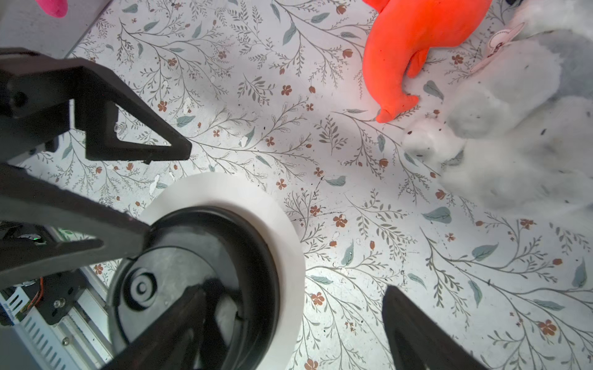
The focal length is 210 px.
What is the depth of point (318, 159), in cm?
29.5
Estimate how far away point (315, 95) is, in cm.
31.1
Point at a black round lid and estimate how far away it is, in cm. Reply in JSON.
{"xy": [207, 248], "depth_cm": 9.7}
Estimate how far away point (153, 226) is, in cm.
10.6
